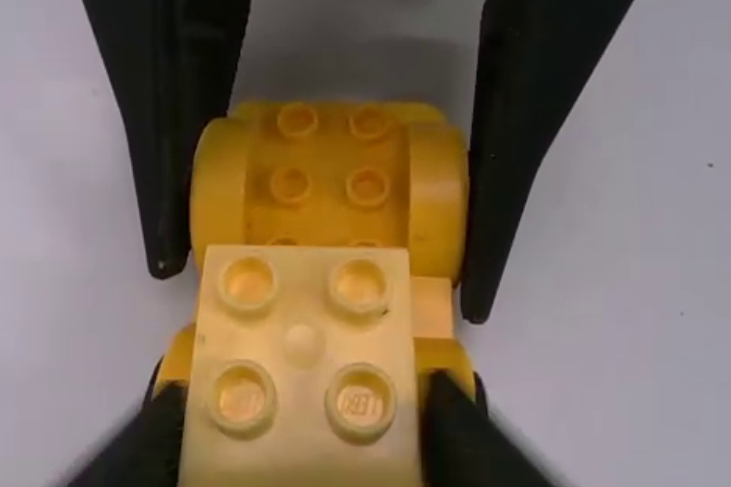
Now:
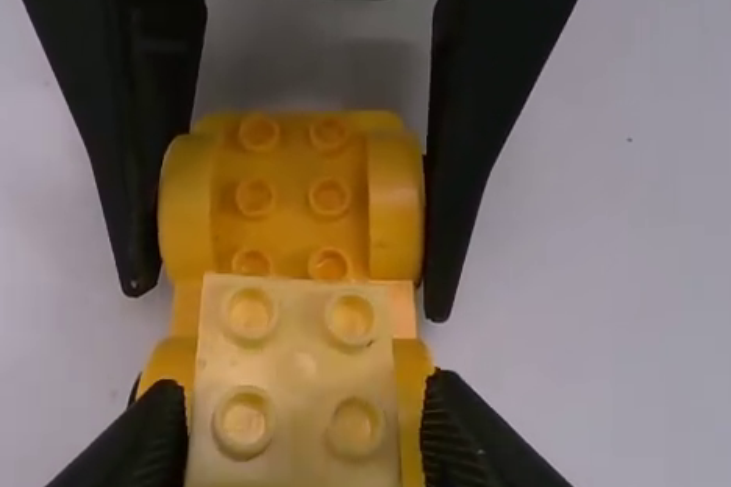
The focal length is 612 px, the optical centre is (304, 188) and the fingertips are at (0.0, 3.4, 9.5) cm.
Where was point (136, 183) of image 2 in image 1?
[170, 164]
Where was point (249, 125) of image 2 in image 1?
[287, 112]
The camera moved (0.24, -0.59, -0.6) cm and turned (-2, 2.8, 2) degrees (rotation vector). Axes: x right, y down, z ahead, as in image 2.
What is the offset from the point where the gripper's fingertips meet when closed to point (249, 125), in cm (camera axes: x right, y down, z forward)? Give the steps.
Same point in image 1: (287, 112)
Lens distortion: small
With the camera's turn undone = (287, 112) rotated by (2, -2.8, -2) degrees = (254, 91)
Shift in y = 91 - 125 = -34 px
Pixels from centre = 91 - 188 = -97 px
Depth = (focal length × move down - pixels from centre × move ahead) / shift = (612 × (-0.59) - (-97) × (-0.6)) / (-34) = (-361.08 - 58.2) / (-34) = -419.28 / (-34) = 12.3 cm
Right of the camera = (x - centre x) × depth / focal length = (249 - 304) × 12.3 / 612 = -1.1 cm
Down from the camera = (y - centre y) × depth / focal length = (125 - 188) × 12.3 / 612 = -1.3 cm
From the fingertips = (right, down, depth) - fingertips = (-1.1, -1.3, 12.3) - (0.0, 3.4, 9.5) = (-1.1, -4.7, 2.8) cm
Between the fingers? no
